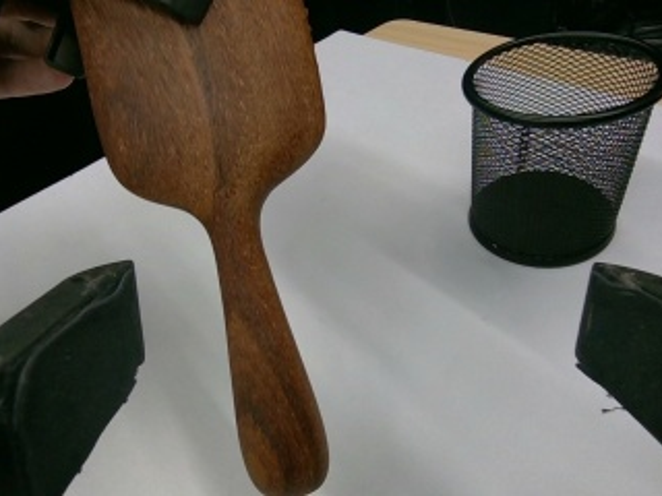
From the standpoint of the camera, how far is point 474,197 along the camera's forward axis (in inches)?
10.71

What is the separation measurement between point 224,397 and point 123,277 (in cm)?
18.6

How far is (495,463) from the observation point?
0.636 feet

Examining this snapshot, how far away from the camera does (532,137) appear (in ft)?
0.667

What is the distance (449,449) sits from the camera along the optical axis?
0.201 metres

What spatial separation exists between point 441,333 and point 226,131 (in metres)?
0.159

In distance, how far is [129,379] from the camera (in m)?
0.077

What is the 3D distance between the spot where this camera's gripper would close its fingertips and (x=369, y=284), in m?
0.167

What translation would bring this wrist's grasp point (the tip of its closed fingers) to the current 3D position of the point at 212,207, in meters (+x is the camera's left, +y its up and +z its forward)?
(0.045, 0.020, 0.036)

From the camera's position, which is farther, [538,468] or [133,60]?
[538,468]

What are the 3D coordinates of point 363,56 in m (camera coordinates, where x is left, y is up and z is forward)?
(-0.036, 0.220, 0.516)

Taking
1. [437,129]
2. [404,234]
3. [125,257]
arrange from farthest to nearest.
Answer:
[437,129], [125,257], [404,234]

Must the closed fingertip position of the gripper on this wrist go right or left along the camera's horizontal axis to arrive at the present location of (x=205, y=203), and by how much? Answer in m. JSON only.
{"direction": "left", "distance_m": 0.047}

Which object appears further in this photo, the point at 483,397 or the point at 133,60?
the point at 483,397

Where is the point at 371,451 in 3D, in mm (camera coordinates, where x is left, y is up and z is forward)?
(-18, -94, 208)

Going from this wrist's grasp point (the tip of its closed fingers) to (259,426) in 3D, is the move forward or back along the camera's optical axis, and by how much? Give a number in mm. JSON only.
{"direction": "forward", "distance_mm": 35}

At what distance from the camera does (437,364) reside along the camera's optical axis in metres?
0.231

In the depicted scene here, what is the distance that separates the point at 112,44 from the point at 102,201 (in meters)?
0.304

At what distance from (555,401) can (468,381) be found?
0.038 metres

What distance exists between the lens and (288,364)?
0.149m

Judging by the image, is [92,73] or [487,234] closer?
[92,73]

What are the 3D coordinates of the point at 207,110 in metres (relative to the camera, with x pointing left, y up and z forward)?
(0.041, 0.045, 0.147)

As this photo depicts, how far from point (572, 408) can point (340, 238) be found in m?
0.168

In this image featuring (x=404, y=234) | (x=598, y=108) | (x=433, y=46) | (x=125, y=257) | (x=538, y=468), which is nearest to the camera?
(x=538, y=468)

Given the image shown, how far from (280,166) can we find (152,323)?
7.51 inches

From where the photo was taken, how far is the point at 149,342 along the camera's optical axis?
281mm

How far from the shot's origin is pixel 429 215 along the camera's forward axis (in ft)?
1.012
